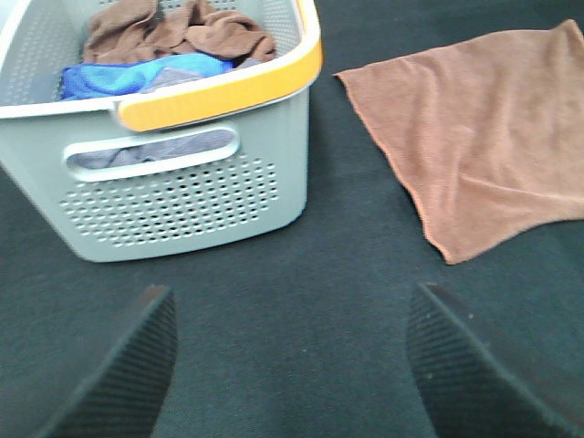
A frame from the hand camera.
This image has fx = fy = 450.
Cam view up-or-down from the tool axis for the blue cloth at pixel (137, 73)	Up.
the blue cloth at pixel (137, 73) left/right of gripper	Left.
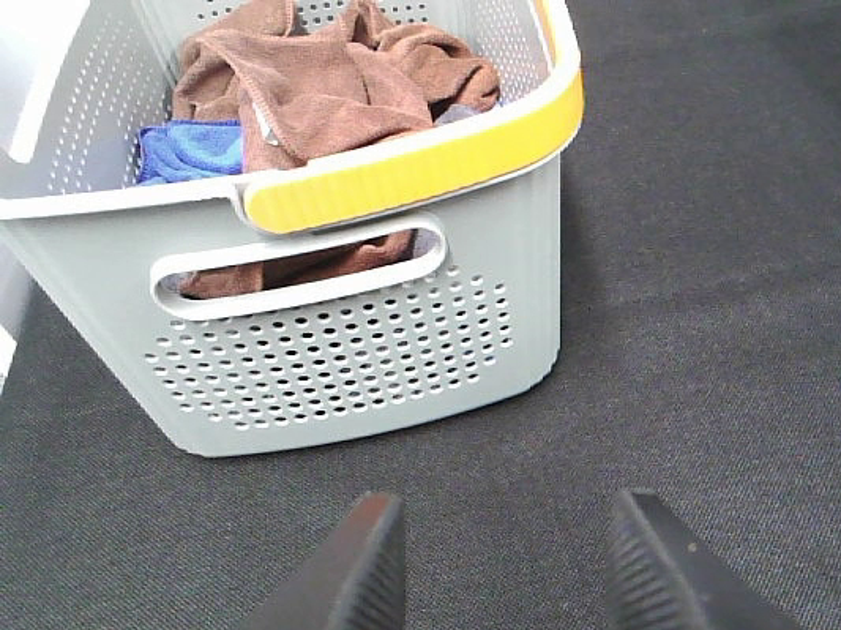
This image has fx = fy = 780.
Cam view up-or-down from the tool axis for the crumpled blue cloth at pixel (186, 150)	Up.
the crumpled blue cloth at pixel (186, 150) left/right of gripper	Left.
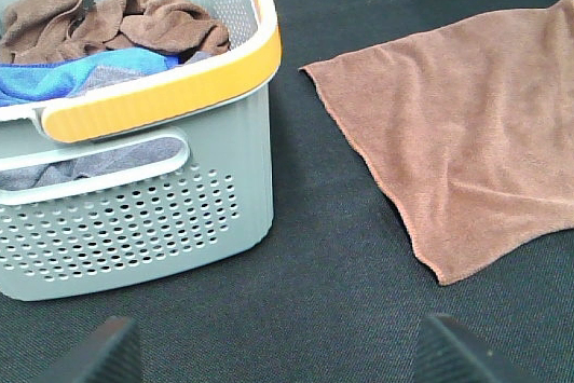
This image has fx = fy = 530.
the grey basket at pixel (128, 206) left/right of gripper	Left.
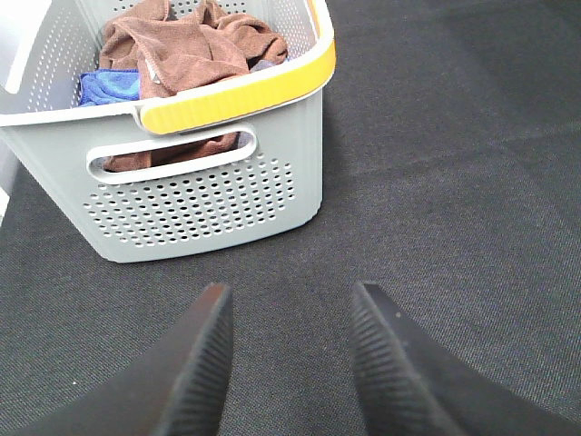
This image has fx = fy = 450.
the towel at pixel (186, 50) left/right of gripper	Left.
